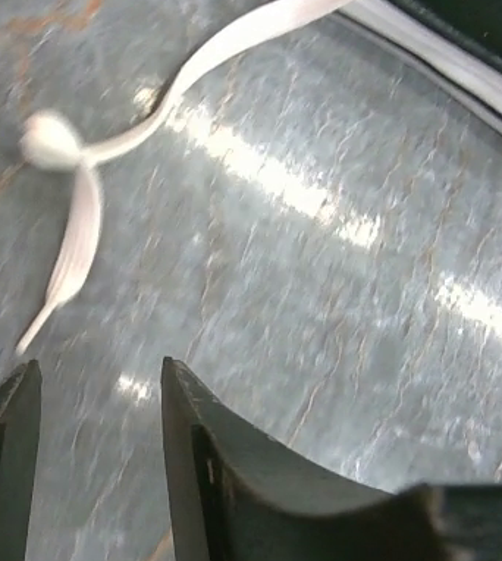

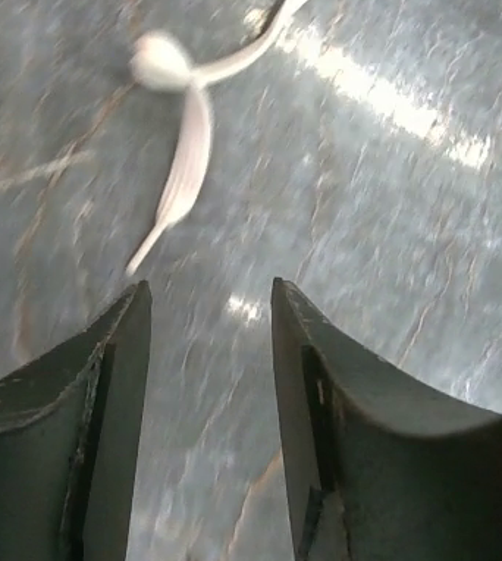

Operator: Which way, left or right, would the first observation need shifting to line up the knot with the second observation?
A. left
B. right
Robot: B
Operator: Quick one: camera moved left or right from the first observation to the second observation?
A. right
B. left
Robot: B
